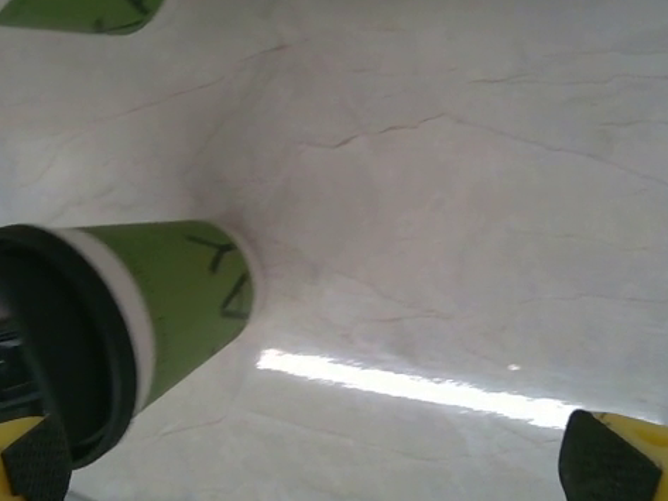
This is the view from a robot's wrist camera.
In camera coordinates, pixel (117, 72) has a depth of 29.5 centimeters.
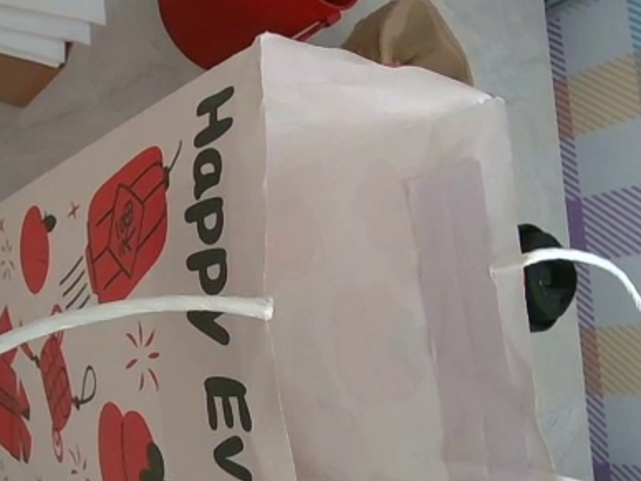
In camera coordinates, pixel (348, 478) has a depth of 30.4 centimeters.
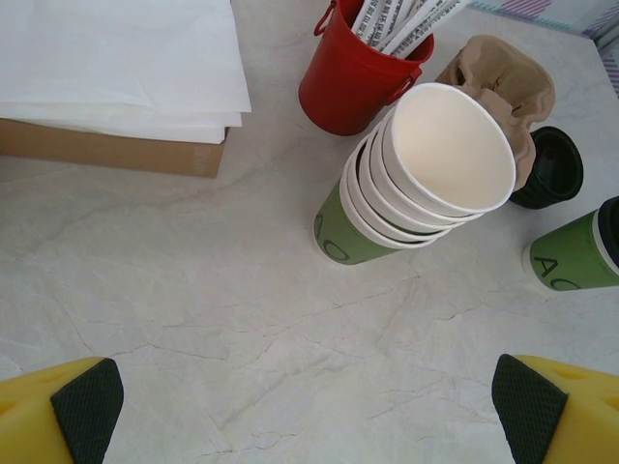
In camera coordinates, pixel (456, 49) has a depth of 54.3 centimeters.
